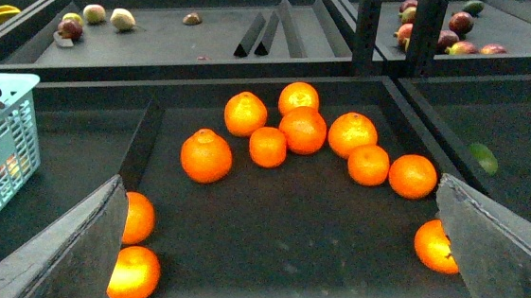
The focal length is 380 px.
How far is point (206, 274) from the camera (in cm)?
55.0
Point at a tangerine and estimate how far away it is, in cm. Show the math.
Location: (267, 140)
Opposite edges: (268, 127), (268, 167)
Size in pixels = 167 - 127 = 40 px
Actual size ≈ 7.9 cm
Distance = focal length · actual size / size in pixels = 380 · 7.9 / 40 = 75.0 cm
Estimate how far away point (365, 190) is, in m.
0.69
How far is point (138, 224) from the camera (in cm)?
56.8
